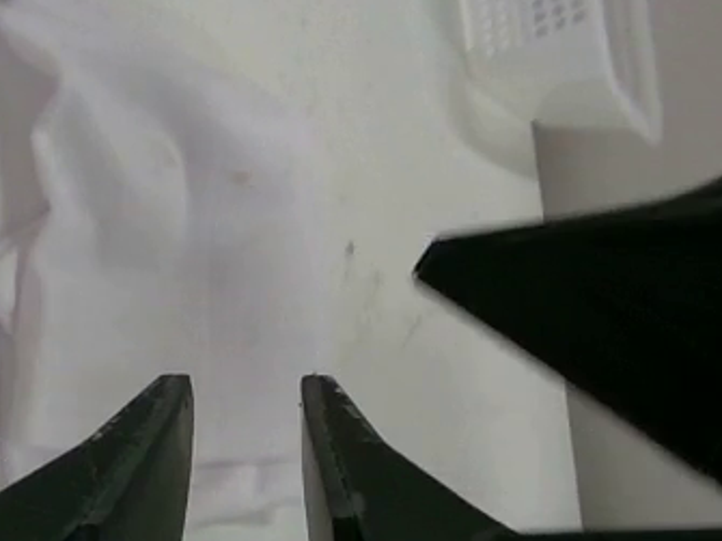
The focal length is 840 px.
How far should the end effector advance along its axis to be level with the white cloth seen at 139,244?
112 mm

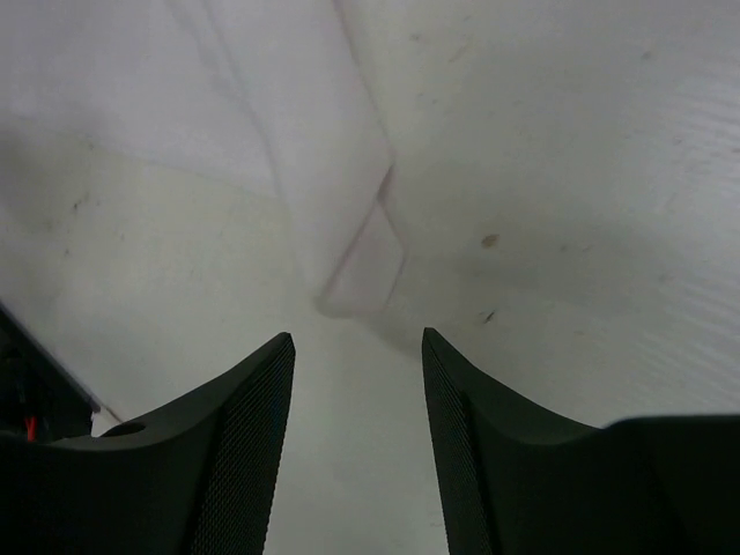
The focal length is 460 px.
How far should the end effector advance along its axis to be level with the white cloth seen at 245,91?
117 mm

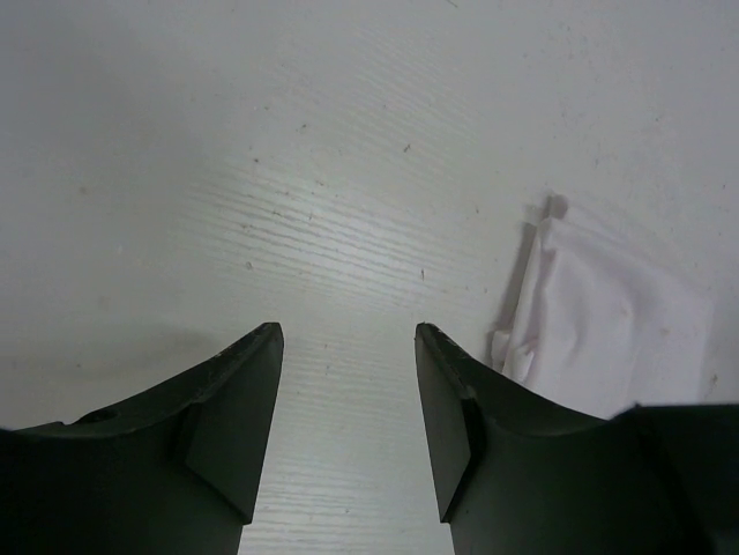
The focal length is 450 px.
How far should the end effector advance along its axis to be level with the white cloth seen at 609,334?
84 mm

